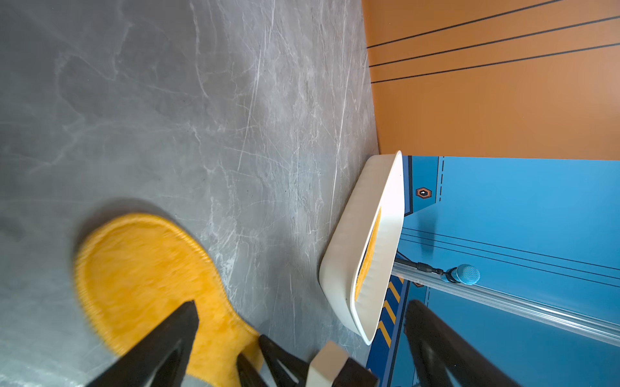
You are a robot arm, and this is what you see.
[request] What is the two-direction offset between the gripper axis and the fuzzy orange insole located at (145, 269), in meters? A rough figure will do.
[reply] 0.11 metres left; 0.03 metres down
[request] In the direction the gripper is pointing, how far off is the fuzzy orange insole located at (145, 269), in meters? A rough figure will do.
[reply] approx. 0.05 metres
